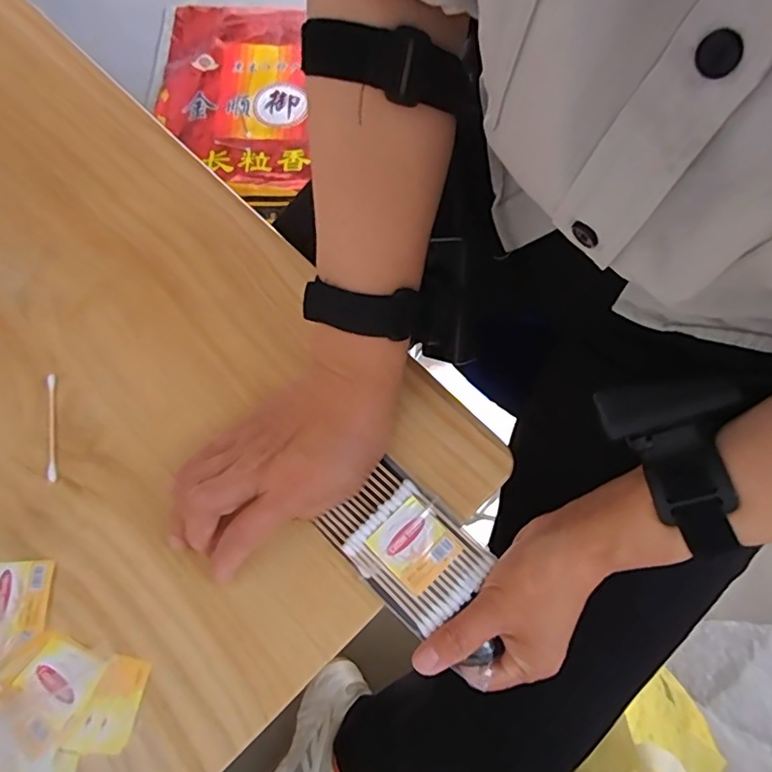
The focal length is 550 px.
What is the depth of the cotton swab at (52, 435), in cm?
35.1
